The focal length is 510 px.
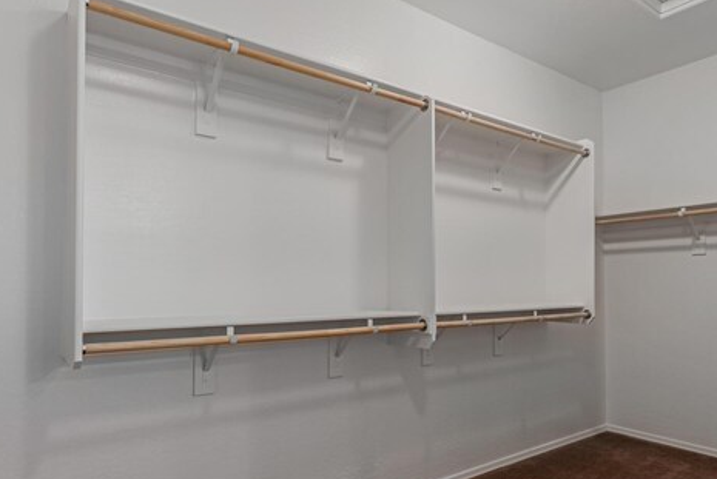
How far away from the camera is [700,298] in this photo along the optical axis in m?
3.23

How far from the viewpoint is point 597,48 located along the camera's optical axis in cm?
321

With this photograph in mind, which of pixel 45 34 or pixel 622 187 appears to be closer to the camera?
pixel 45 34

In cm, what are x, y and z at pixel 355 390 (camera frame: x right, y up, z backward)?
(-1, -73, -242)

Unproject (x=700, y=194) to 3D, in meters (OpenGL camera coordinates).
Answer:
(2.33, 0.30, -3.28)

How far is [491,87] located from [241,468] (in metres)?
2.56

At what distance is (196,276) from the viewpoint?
2062 millimetres

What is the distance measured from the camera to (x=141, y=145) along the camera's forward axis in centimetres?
200

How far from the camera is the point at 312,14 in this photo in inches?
95.6

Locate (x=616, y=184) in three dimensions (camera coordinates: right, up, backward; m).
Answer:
(1.99, 0.43, -3.78)

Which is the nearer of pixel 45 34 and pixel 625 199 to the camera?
pixel 45 34

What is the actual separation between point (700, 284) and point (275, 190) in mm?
2885

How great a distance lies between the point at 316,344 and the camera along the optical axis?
2.31 metres

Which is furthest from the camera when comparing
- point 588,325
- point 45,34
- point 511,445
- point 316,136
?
point 588,325

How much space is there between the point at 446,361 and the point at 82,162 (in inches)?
78.7

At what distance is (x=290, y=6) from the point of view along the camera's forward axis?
2.36 meters

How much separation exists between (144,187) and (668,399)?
3544mm

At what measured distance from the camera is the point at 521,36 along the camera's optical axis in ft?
10.2

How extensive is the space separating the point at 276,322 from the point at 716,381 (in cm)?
298

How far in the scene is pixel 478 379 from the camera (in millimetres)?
2933

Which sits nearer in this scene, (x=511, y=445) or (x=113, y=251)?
(x=113, y=251)

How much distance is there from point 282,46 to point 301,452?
1763 mm

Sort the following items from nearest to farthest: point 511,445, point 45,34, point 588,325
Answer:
point 45,34
point 511,445
point 588,325
